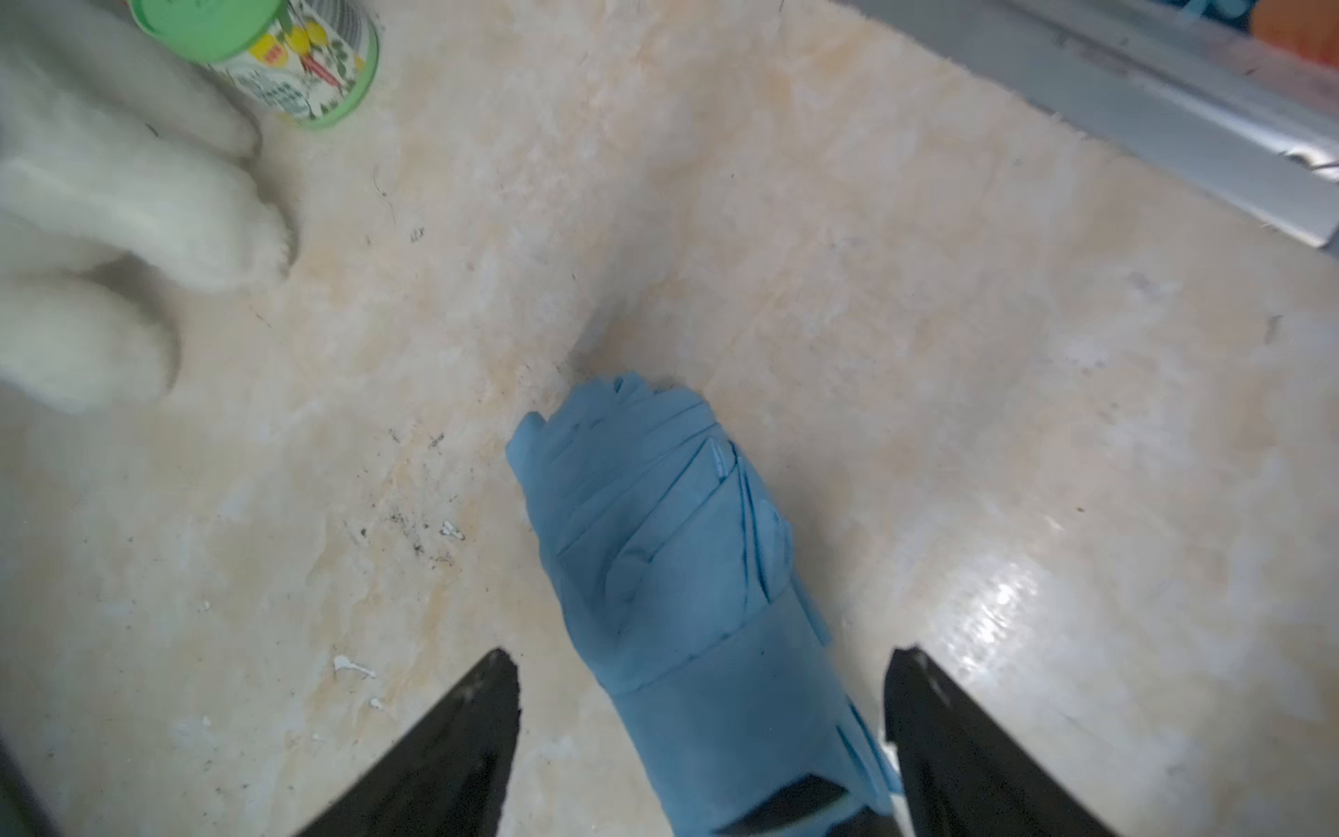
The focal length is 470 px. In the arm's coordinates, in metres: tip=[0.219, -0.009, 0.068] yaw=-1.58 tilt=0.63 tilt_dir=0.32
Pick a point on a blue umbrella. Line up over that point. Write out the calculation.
Blue umbrella: pixel (689, 579)
Spot straight below the gripper: (704, 648)
Gap right in the image ≈ -0.003 m
Gap up in the image ≈ 0.014 m
Image right, in the arm's axes = (cos(yaw), sin(yaw)) = (cos(-1.58), sin(-1.58)) = (-0.009, -1.000)
Image up, in the arm's axes = (-sin(yaw), cos(yaw)) = (1.000, -0.009)
Move = gap right × image right + gap up × image up = -0.003 × (-0.009, -1.000) + 0.014 × (1.000, -0.009) = (0.014, 0.003) m
Goal = tip + move = (0.219, -0.009) + (0.014, 0.003) = (0.233, -0.006) m
Length of the move = √(0.014² + 0.003²) = 0.014 m
Lined up before the move (within 0.02 m)? 0.014 < 0.02, so yes
